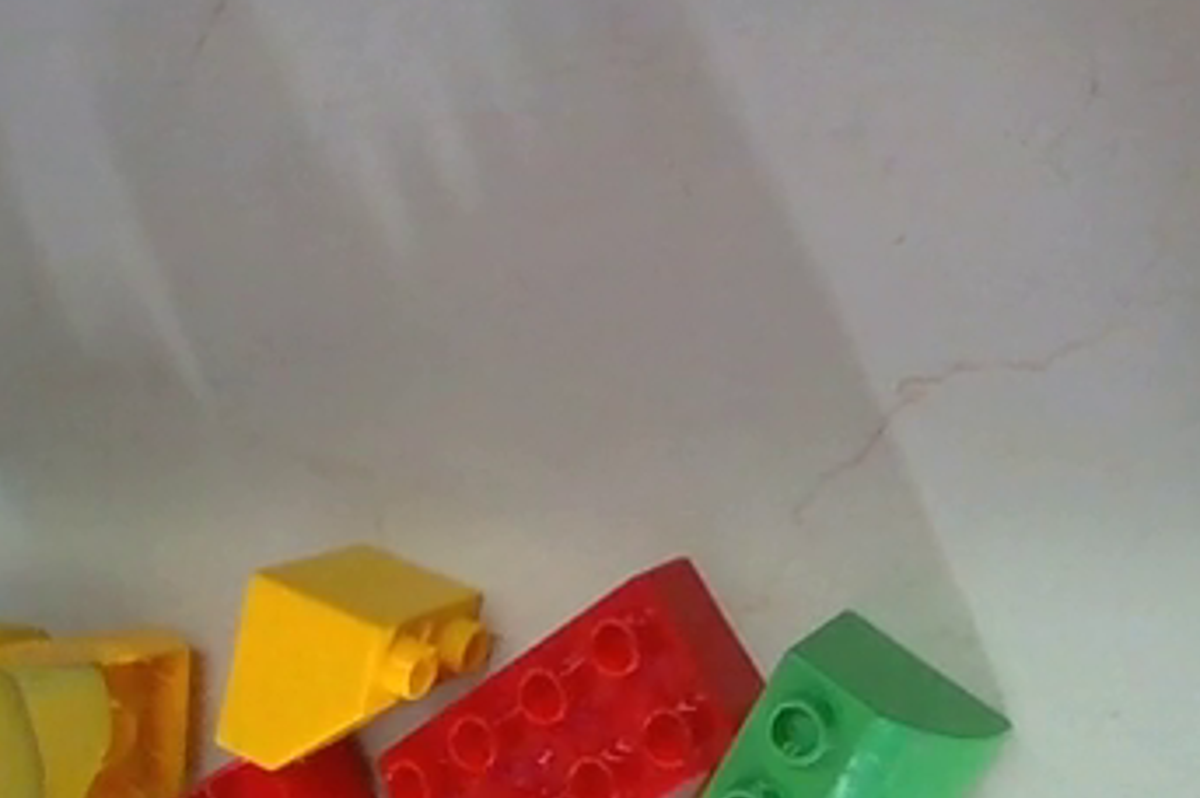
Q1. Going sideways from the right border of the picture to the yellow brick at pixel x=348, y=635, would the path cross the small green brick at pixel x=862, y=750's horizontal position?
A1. Yes

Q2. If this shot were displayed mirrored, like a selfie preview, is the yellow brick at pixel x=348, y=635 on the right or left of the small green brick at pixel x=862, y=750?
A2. Right

